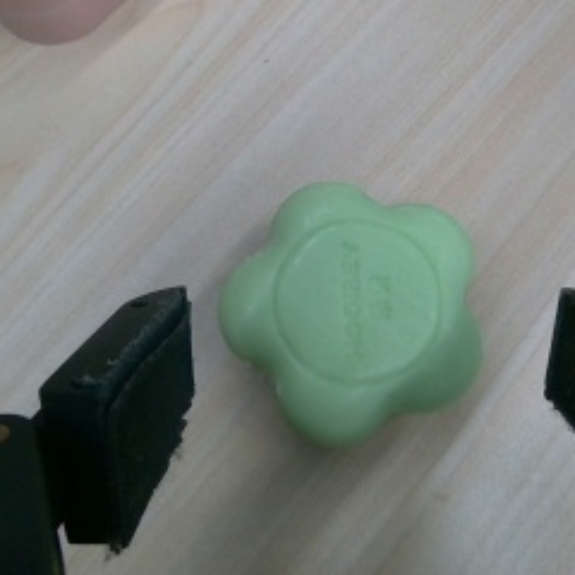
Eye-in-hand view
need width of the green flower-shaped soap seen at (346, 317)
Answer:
roughly 6.0 centimetres
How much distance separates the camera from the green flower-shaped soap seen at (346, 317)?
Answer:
I'd say 11.8 centimetres.
